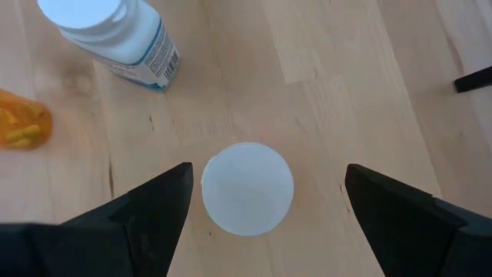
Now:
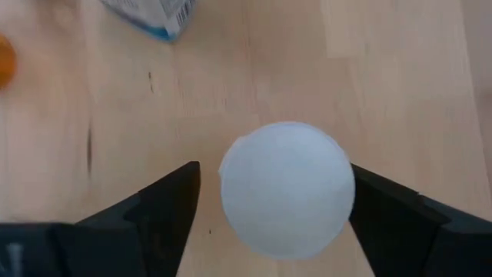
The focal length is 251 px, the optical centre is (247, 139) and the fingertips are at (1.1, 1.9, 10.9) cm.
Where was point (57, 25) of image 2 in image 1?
[79, 91]
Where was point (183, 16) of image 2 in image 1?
[169, 72]
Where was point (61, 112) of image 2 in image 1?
[88, 155]
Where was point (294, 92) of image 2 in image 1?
[262, 115]
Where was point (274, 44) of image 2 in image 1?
[242, 80]
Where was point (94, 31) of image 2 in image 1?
[106, 91]
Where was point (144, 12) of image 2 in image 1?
[139, 76]
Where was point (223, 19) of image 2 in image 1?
[201, 68]
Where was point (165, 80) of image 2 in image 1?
[162, 120]
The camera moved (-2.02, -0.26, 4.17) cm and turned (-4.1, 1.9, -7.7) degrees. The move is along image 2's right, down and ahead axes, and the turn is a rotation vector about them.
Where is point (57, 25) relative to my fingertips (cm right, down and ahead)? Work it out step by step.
In image 1: (79, 91)
Lens distortion: small
Corrected for the turn = (79, 91) rotated by (4.1, -1.9, 7.7) degrees = (73, 47)
Disparity in y = 47 - 25 = 22 px
Pixels from centre = 47 - 139 = -92 px
Depth = (focal length × move down - pixels from centre × move ahead) / disparity = (251 × (-0.26) - (-92) × 4.17) / 22 = (-65.26 - (-383.64)) / 22 = 318.38 / 22 = 14.5 cm
Right of the camera ≈ -11.2 cm
Down from the camera ≈ -6.7 cm
From the fingertips = (right, down, depth) - fingertips = (-11.2, -6.7, 14.5) - (1.1, 1.9, 10.9) = (-12.3, -8.6, 3.6) cm
Between the fingers? no
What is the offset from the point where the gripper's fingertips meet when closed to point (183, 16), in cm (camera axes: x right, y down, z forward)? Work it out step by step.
In image 1: (169, 72)
Lens distortion: small
Corrected for the turn = (169, 72) rotated by (4.1, -1.9, 7.7) degrees = (169, 41)
Disparity in y = 41 - 16 = 25 px
Pixels from centre = 41 - 139 = -98 px
Depth = (focal length × move down - pixels from centre × move ahead) / disparity = (251 × (-0.26) - (-98) × 4.17) / 25 = (-65.26 - (-408.66)) / 25 = 343.4 / 25 = 13.7 cm
Right of the camera = (x - centre x) × depth / focal length = (183 - 247) × 13.7 / 251 = -3.5 cm
Down from the camera = (y - centre y) × depth / focal length = (16 - 139) × 13.7 / 251 = -6.7 cm
From the fingertips = (right, down, depth) - fingertips = (-3.5, -6.7, 13.7) - (1.1, 1.9, 10.9) = (-4.6, -8.6, 2.8) cm
Between the fingers? no
